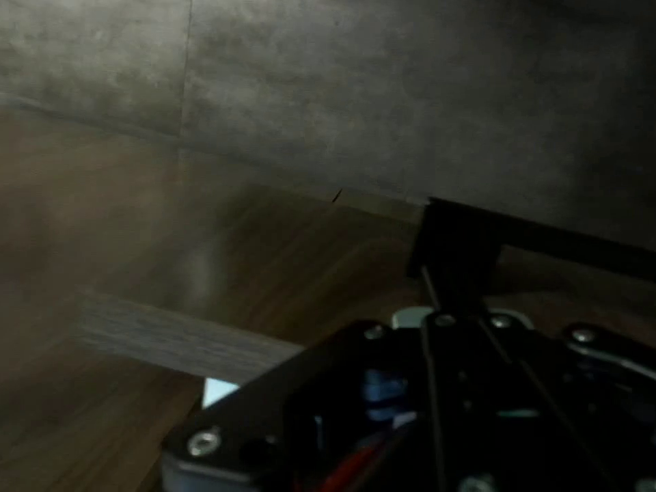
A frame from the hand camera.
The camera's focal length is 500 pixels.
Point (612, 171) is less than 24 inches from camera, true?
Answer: No
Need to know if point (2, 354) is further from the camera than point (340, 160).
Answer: No
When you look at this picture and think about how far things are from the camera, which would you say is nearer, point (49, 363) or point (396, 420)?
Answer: Point (396, 420)
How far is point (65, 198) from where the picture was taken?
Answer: 24.4 inches
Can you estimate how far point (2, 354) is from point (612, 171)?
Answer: 36.1 inches
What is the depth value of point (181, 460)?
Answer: 3.2 inches
